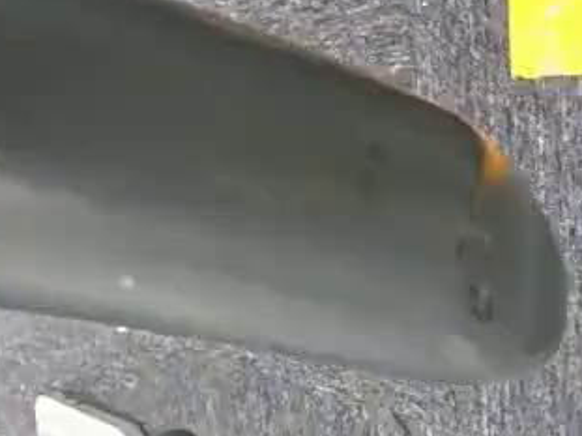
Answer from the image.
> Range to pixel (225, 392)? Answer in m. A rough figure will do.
That's 0.99 m.
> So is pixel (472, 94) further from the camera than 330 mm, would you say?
Yes.
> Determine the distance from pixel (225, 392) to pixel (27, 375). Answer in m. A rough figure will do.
I'd say 0.54 m.
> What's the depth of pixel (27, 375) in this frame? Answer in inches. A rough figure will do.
Around 54 in.
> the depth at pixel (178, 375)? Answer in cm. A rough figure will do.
Maybe 105 cm.
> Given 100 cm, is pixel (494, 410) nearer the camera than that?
Yes.
